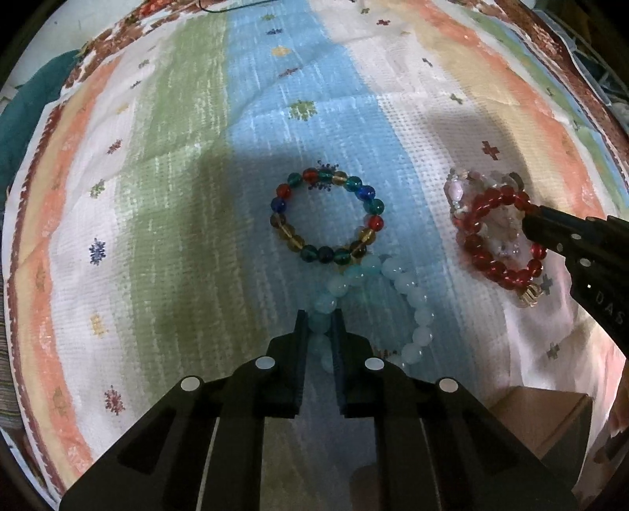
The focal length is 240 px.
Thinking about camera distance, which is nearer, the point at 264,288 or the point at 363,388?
the point at 363,388

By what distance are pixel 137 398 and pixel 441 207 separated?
236mm

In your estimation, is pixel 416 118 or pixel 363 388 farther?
pixel 416 118

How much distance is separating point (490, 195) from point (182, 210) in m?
0.20

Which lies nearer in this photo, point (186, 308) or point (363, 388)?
point (363, 388)

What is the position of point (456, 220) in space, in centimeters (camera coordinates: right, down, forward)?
(8.7, -2.5, 13.4)

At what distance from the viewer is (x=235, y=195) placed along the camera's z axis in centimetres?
14.1

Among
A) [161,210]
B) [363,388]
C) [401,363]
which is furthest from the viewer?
[161,210]

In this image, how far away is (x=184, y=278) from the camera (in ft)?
0.42

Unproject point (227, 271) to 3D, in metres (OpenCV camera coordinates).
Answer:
(-0.052, 0.007, 0.130)

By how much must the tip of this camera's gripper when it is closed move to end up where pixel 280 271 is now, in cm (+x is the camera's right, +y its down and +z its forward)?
(-2.1, -2.8, 0.0)

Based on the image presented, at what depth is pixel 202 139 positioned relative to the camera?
15.2 cm

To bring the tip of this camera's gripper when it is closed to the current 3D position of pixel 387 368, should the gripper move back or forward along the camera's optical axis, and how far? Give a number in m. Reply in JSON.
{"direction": "back", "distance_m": 0.057}

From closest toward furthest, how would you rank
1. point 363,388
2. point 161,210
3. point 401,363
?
point 363,388 → point 401,363 → point 161,210

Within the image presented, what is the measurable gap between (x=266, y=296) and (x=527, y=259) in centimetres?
18.0

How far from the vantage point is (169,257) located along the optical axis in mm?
132

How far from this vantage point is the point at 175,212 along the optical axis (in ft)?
0.46

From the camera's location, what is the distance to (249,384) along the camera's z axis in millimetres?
65

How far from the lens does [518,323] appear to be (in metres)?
0.12

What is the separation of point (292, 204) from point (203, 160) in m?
0.08

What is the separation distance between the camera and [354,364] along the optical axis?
3.10 inches

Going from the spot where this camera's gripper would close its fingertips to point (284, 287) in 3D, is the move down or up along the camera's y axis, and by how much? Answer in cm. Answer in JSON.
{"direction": "up", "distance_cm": 2.0}

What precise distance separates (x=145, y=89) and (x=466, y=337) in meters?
0.39

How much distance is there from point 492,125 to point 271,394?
0.25m

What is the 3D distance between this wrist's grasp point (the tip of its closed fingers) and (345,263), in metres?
0.04

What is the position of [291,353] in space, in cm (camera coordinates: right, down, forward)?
(-1.0, 3.6, 8.6)

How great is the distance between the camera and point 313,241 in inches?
5.32
